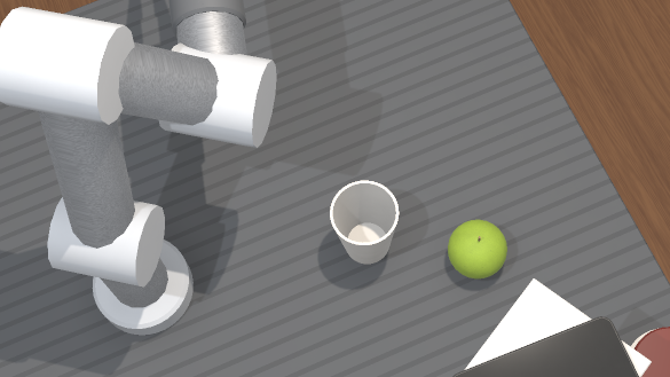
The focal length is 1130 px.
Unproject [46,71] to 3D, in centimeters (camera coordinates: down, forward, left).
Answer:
(-9.1, 88.6, 22.5)

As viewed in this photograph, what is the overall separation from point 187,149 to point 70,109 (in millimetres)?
437

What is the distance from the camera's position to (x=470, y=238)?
121.5 cm

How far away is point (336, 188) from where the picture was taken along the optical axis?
51.52 inches

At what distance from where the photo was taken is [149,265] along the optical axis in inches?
43.86

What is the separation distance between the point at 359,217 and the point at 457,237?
4.63 inches

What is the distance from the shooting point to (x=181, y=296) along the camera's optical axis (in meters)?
1.24

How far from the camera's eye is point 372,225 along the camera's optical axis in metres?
1.28

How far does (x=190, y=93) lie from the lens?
3.211ft

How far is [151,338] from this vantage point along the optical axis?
125.6 centimetres

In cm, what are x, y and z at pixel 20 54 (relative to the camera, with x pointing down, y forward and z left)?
(-10.5, 88.8, 24.6)

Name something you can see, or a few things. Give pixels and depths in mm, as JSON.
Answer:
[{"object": "cup", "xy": [364, 220], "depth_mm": 1282}]

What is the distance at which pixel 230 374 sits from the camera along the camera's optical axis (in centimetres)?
123.6
